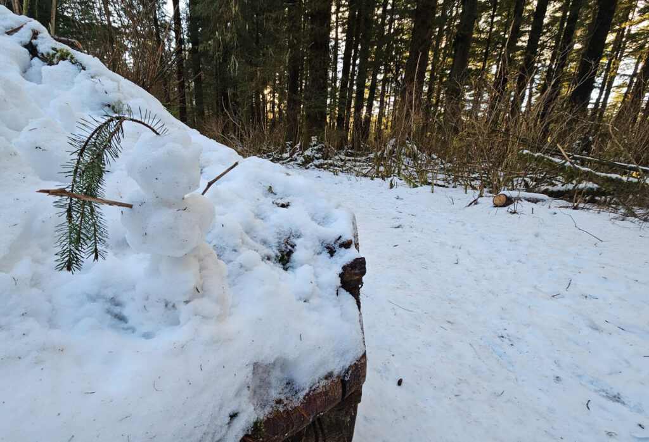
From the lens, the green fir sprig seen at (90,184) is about 0.375m away.
